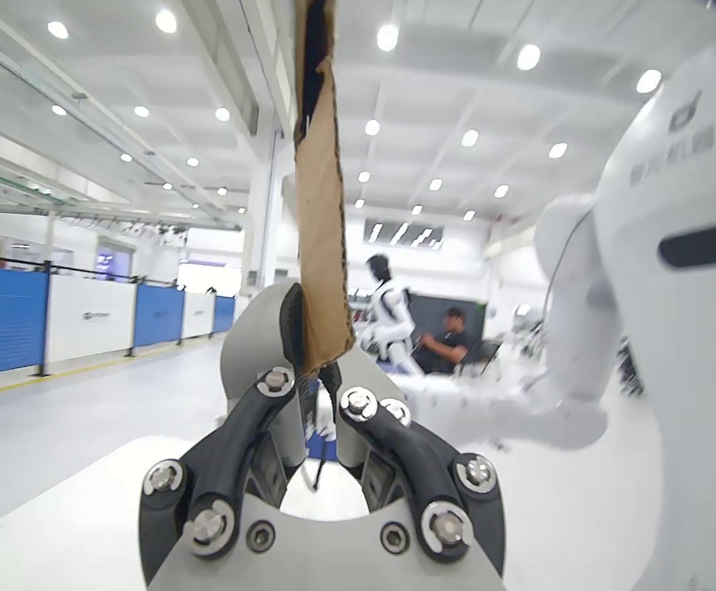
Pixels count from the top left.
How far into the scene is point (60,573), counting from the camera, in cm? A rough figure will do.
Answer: 29
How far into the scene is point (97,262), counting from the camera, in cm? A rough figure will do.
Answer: 576
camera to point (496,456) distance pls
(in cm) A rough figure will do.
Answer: 246
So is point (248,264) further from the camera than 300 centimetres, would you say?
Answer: yes
